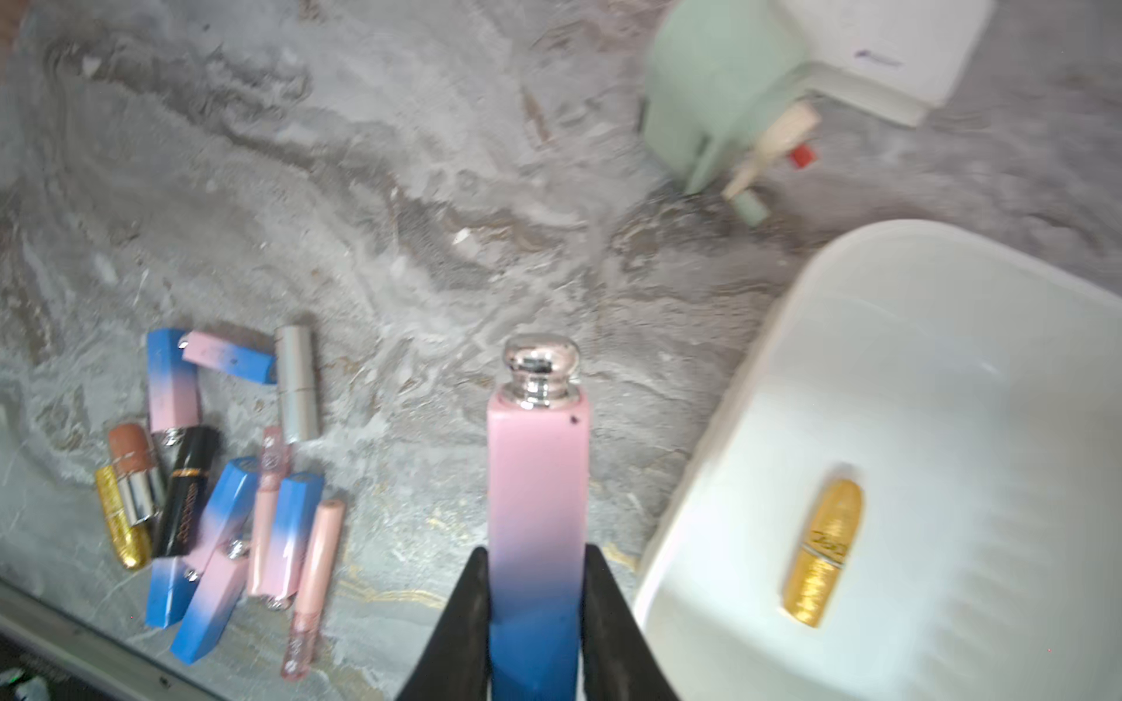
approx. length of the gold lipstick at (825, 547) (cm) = 7.8
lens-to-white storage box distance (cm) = 22.6
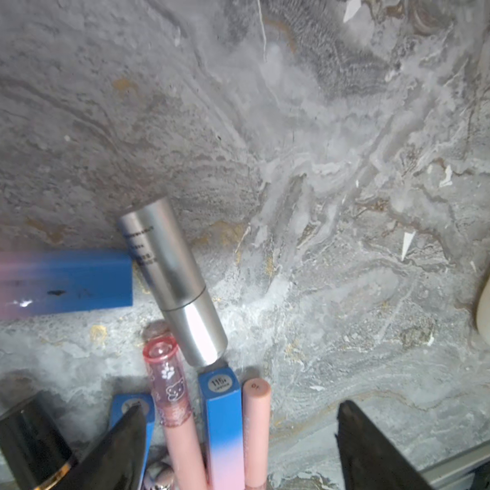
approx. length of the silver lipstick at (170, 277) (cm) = 7.4
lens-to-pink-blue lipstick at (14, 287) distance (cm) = 10.2
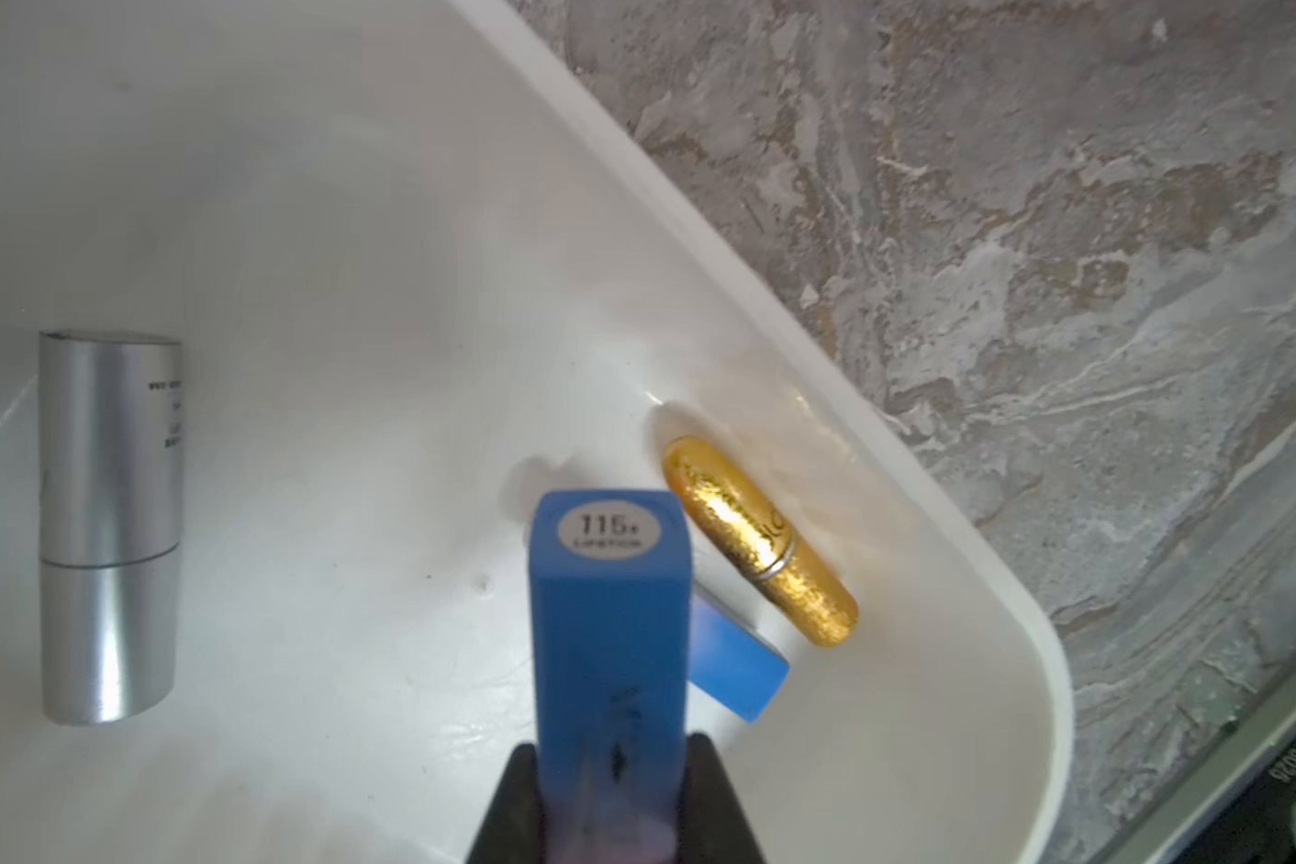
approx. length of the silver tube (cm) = 8.1
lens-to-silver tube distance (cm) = 13.4
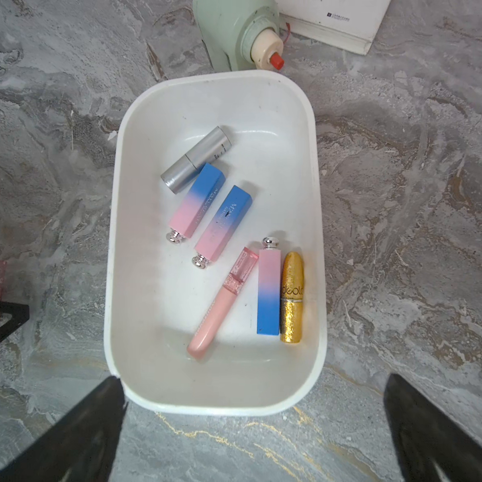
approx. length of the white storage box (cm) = 24.9
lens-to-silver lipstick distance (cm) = 26.8
